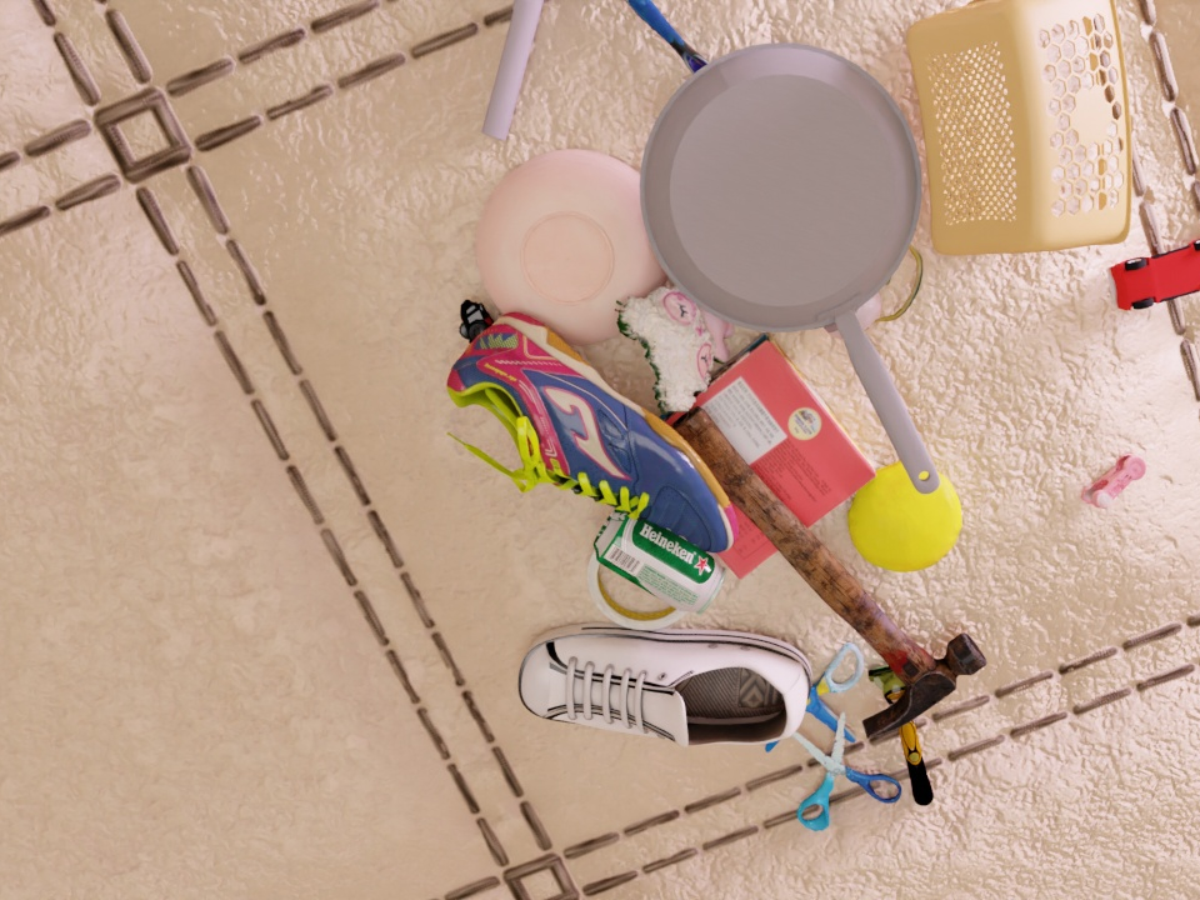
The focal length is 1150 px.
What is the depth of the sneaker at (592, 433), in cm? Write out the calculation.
Opposite edges: (469, 338), (729, 547)
Actual size across the line of sight ~ 24.6 cm
Size in pixels = sqrt((729 - 469)**2 + (547 - 338)**2) = 334 px
Depth = focal length * actual size / size in pixels = 1150 * 24.6 / 334 = 84.7 cm
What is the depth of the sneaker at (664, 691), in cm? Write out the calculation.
Opposite edges: (517, 680), (808, 691)
Actual size across the line of sight ~ 23.9 cm
Size in pixels = sqrt((808 - 517)**2 + (691 - 680)**2) = 291 px
Depth = focal length * actual size / size in pixels = 1150 * 23.9 / 291 = 94.5 cm
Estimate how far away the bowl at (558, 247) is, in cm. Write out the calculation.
Opposite edges: (572, 149), (572, 344)
Actual size across the line of sight ~ 14.5 cm
Size in pixels = 344 - 149 = 195 px
Depth = focal length * actual size / size in pixels = 1150 * 14.5 / 195 = 85.5 cm
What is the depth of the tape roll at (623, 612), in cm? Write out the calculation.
Opposite edges: (588, 560), (678, 620)
Actual size across the line of sight ~ 9.0 cm
Size in pixels = sqrt((678 - 588)**2 + (620 - 560)**2) = 108 px
Depth = focal length * actual size / size in pixels = 1150 * 9.0 / 108 = 95.8 cm
